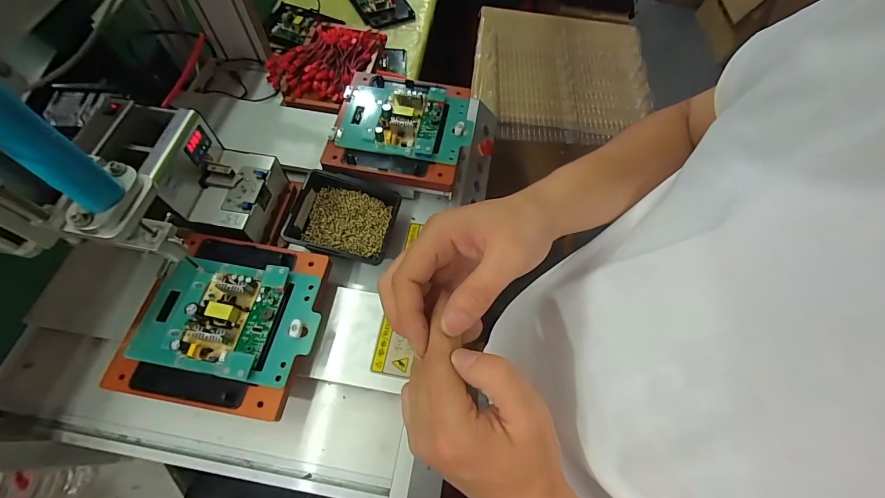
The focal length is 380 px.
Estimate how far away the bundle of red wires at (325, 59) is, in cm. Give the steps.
Opposite edges: (267, 80), (386, 36)
Physical size ~ 23.7 cm
Size in pixels = sqrt((386 - 267)**2 + (80 - 36)**2) = 127 px
Distance = focal length * physical size / size in pixels = 380 * 23.7 / 127 = 70.9 cm
